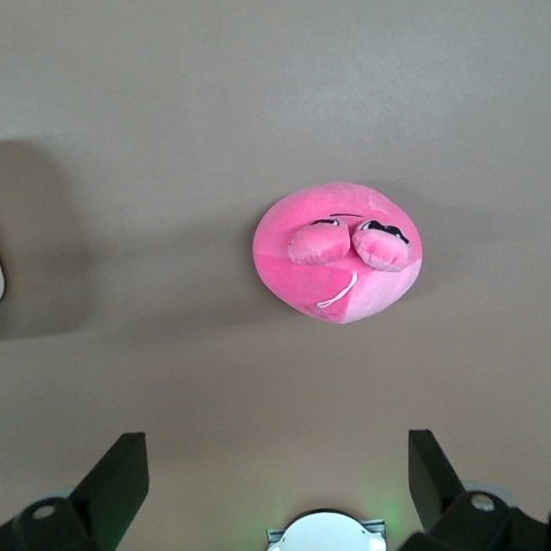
Input: how far in front of the tool tip is the toy at (335, 249), along the approach
[A] 13 inches
[B] 9 inches
Output: B
Input: Is the toy at (335, 249) higher or lower than the gripper's aim point in the wrist camera, and by what distance?
[A] up: 2 inches
[B] down: 2 inches
Output: A
Input: Is it a move to the right to line the TCP up with the toy at (335, 249)?
[A] Yes
[B] No
Output: A
